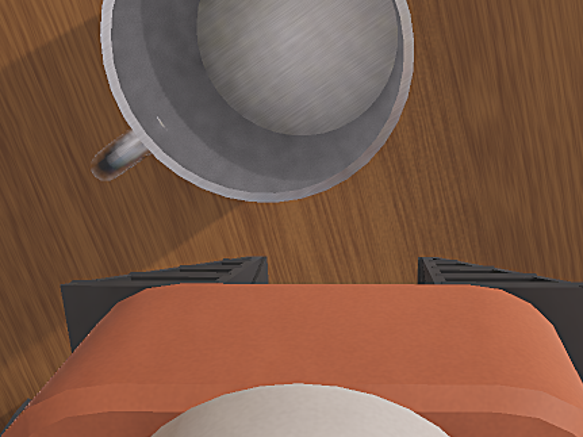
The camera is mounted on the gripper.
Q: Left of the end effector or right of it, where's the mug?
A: left
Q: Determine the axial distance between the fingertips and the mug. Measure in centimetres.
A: about 13.4 cm
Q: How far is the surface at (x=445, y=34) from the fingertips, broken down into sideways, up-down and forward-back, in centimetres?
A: right: 3.8 cm, up: 5.4 cm, forward: 13.8 cm
